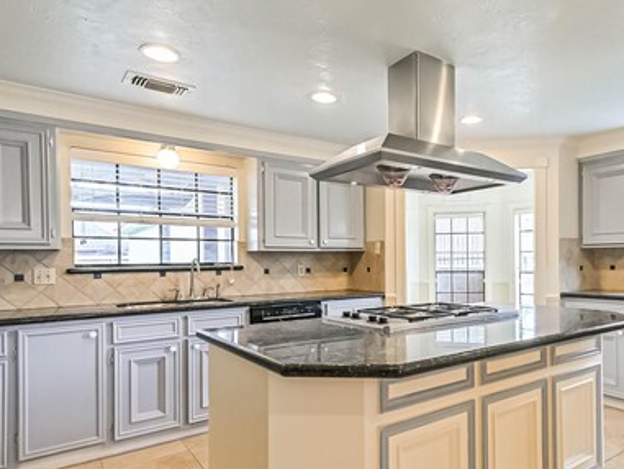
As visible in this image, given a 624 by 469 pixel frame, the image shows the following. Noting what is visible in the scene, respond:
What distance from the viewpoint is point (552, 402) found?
195 cm

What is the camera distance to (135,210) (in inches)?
159

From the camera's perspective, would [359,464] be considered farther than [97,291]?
No

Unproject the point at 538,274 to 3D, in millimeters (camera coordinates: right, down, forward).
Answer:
(2081, 368, 3852)

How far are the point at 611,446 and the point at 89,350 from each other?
11.3ft

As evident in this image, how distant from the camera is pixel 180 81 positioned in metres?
3.05

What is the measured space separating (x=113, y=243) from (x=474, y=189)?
2822 millimetres

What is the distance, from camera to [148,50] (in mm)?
2605

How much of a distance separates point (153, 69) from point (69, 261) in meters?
1.64

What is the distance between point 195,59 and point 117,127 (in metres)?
1.14

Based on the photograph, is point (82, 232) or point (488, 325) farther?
point (82, 232)

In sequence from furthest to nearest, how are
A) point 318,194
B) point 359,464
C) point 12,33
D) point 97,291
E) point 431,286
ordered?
point 431,286, point 318,194, point 97,291, point 12,33, point 359,464

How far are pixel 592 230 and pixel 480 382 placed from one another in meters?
2.90

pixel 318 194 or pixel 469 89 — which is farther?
pixel 318 194

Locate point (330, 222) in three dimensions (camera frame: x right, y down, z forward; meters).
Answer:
(0.21, -0.11, 4.46)

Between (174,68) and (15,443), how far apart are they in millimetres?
2342

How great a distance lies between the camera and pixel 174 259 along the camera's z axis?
416 cm

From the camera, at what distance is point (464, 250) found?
525cm

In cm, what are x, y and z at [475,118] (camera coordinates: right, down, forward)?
(130, -90, 343)

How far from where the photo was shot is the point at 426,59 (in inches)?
95.4

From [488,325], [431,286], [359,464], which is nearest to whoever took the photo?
[359,464]

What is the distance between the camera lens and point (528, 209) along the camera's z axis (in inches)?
192

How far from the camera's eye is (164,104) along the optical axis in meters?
3.49
